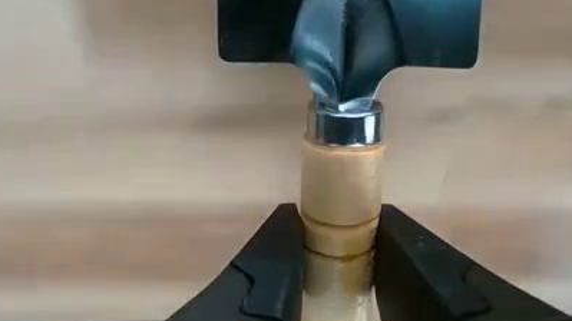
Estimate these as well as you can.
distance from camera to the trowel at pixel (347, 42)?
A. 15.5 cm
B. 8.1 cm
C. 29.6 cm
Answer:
B.
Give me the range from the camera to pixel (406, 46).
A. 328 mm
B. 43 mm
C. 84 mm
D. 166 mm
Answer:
C.
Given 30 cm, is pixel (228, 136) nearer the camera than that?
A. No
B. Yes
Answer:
B.
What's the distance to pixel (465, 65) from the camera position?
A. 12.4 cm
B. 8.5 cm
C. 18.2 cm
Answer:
B.
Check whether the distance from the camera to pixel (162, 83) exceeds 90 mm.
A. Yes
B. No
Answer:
A.
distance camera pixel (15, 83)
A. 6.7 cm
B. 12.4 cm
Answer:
B.
